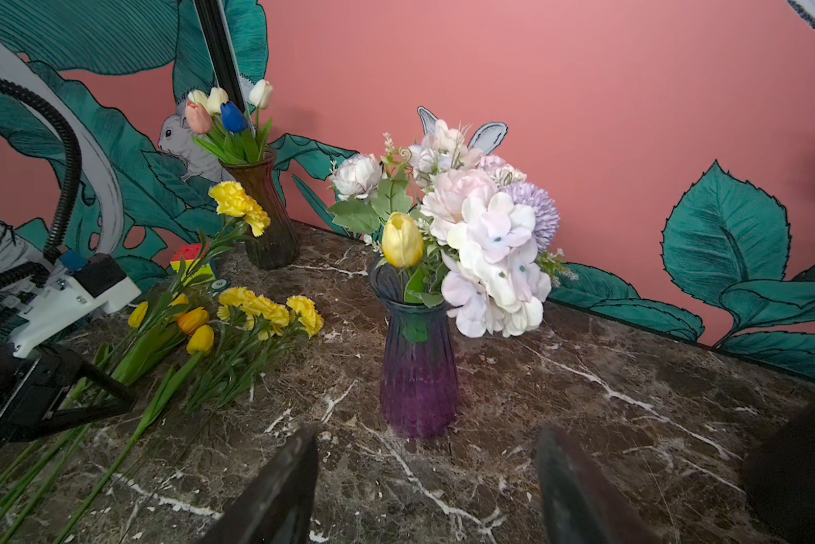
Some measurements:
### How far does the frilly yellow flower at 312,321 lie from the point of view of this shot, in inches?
21.4 inches

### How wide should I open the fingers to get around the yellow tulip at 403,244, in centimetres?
3.2 centimetres

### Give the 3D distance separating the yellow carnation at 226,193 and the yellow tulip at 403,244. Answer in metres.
0.257 metres

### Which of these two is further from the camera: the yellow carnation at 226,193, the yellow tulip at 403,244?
the yellow carnation

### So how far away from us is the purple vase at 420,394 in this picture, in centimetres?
39.1 centimetres

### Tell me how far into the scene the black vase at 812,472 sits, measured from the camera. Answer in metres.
0.327 metres

